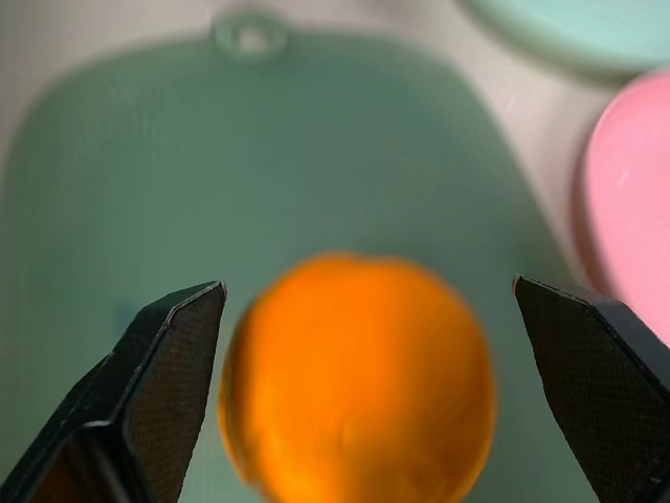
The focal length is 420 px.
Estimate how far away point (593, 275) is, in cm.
17.2
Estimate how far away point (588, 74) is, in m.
0.218
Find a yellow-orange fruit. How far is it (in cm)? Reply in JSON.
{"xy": [357, 395], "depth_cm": 7.7}
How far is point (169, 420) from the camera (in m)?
0.068
